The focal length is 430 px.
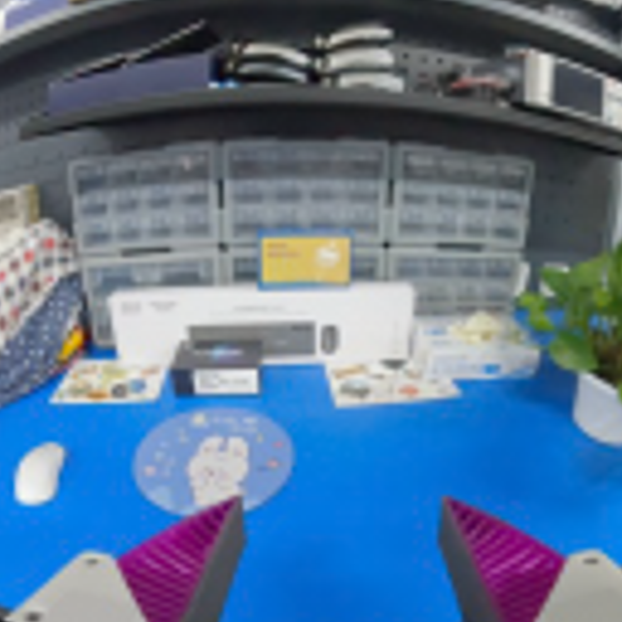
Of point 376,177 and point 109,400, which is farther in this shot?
point 376,177

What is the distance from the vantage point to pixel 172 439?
554 millimetres

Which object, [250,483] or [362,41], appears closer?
[250,483]

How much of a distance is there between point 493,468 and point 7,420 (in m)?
0.762

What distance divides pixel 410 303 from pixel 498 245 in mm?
223

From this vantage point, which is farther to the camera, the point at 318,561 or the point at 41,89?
the point at 41,89

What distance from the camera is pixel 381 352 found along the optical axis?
0.752 m

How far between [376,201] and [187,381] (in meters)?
0.433

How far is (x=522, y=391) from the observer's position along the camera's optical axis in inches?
25.96

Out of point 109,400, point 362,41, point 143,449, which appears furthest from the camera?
point 109,400

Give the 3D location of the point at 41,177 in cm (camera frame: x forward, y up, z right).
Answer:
(79.4, 31.6, -62.2)

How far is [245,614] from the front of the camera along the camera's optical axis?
0.317 metres

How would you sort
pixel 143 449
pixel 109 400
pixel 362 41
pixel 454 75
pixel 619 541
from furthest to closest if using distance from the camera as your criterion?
pixel 454 75, pixel 109 400, pixel 362 41, pixel 143 449, pixel 619 541

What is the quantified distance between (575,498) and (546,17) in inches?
30.24

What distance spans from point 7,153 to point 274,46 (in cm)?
69.3

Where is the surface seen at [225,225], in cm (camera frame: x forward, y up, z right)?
(71.4, 14.7, -14.7)

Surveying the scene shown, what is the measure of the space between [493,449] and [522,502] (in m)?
0.107

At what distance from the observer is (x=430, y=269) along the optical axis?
765 millimetres

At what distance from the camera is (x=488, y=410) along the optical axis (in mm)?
616

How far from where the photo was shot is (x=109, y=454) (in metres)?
0.518

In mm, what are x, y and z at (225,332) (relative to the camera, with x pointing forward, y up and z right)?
(718, -36, -146)

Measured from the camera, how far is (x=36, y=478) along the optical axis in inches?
16.80

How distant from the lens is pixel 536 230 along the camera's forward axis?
89.7 cm
